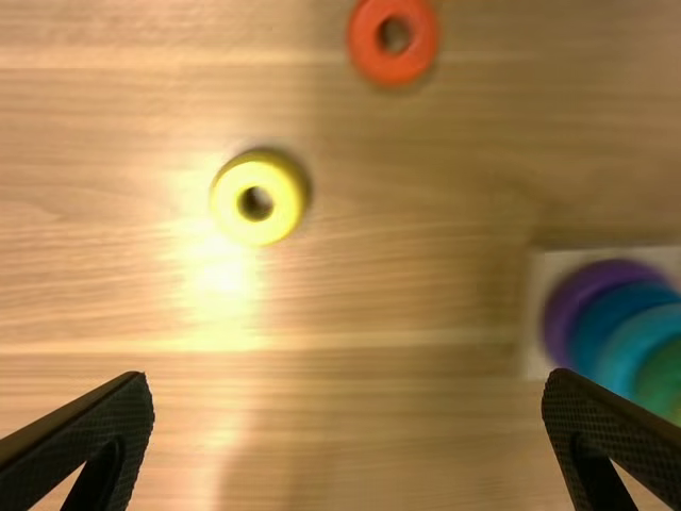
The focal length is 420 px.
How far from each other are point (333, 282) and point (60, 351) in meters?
0.178

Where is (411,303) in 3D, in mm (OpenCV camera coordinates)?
(42, 31, 258)

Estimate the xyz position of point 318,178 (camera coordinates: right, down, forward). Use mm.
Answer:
(-14, -41, 229)

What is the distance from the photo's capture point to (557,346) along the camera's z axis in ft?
0.717

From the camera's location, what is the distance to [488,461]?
306 mm

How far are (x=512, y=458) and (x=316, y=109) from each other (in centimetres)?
28.0

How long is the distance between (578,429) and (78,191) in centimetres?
25.0

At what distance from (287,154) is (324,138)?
21mm

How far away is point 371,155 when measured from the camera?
8.91 inches

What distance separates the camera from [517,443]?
0.301 metres

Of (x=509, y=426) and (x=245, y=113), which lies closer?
(x=245, y=113)

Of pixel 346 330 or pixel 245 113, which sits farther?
pixel 346 330

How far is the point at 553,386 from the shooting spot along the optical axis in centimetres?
7.9

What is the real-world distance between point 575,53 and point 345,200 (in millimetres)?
141

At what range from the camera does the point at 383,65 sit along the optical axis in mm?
192

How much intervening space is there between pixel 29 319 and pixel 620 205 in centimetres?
36.1

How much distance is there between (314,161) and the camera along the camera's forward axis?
22.6cm

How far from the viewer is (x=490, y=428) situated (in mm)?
295

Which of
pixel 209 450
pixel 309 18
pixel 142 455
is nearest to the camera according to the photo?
pixel 142 455

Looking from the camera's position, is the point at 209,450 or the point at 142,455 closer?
the point at 142,455

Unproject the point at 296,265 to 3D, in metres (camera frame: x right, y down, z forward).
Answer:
(-0.028, 0.007, 0.246)

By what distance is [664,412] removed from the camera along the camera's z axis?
0.161 metres

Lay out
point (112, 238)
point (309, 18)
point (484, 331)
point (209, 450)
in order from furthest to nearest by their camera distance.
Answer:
point (209, 450), point (484, 331), point (112, 238), point (309, 18)
